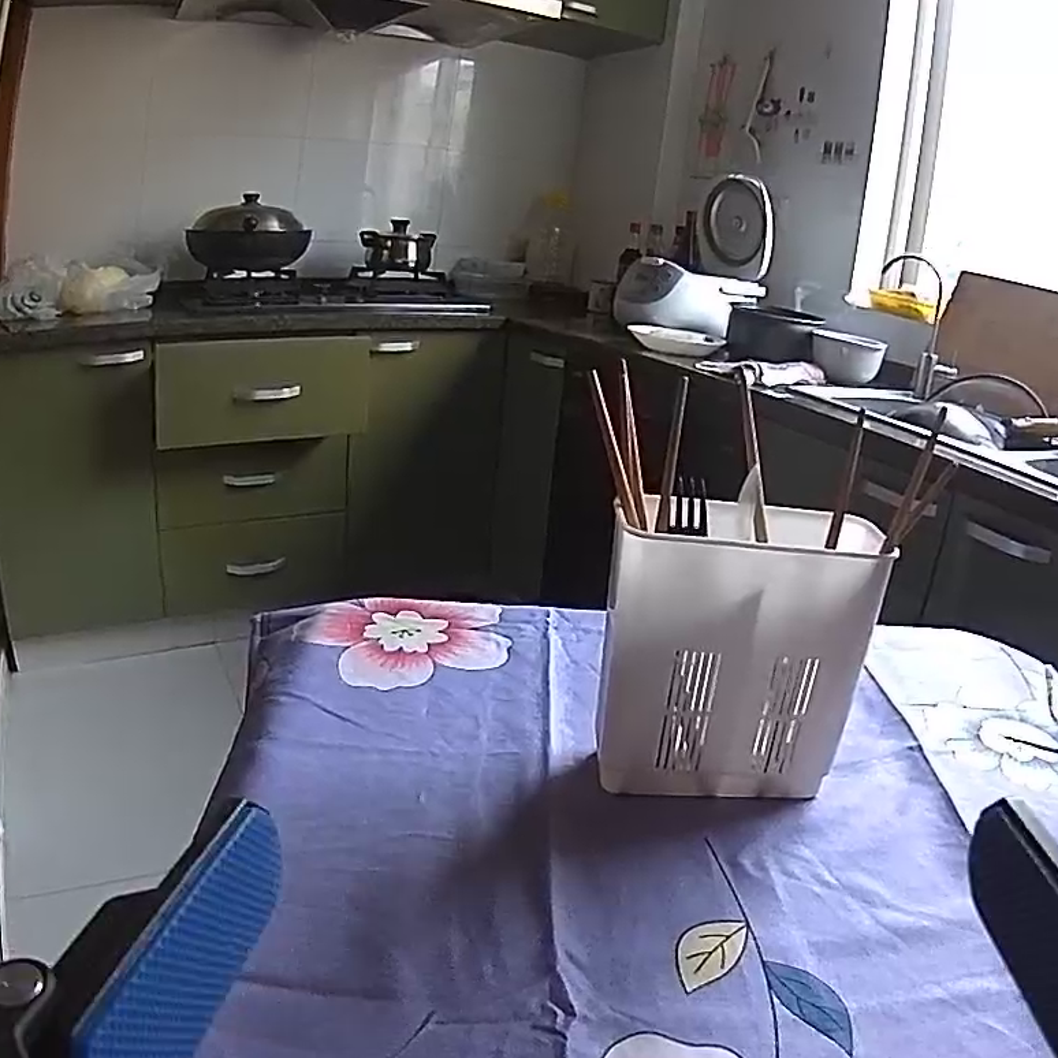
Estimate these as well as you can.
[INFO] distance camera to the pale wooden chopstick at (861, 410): 119.7 cm
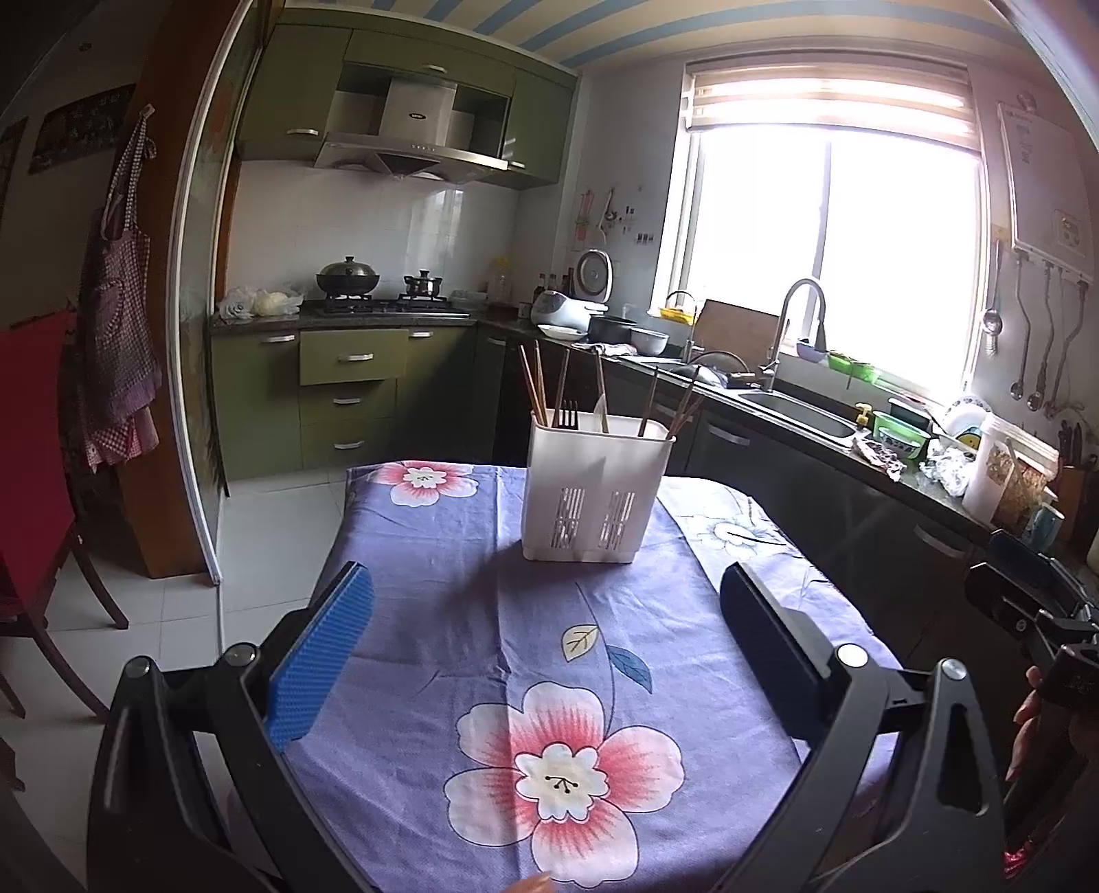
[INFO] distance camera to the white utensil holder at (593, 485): 42.2 cm
